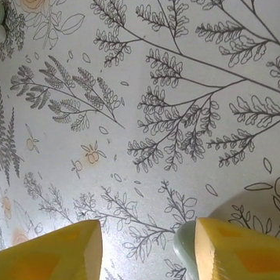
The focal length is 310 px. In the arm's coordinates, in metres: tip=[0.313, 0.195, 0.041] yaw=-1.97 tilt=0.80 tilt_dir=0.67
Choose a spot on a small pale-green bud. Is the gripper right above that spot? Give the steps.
Small pale-green bud: pixel (184, 246)
Spot straight below the gripper: (202, 204)
Error right in the image ≈ -0.004 m
Error up in the image ≈ -0.016 m
Image right, in the arm's axes = (cos(yaw), sin(yaw)) = (cos(-1.97), sin(-1.97)) = (-0.389, -0.921)
Image up, in the arm's axes = (-sin(yaw), cos(yaw)) = (0.921, -0.389)
Move = error right × image right + error up × image up = -0.004 × (-0.389, -0.921) + (-0.016) × (0.921, -0.389) = (-0.013, 0.010) m
Goal = tip + move = (0.313, 0.195) + (-0.013, 0.010) = (0.300, 0.205) m
Distance to move = √((-0.013)² + 0.010²) = 0.016 m
Lined up (within 0.02 m)? 0.016 < 0.02, so yes
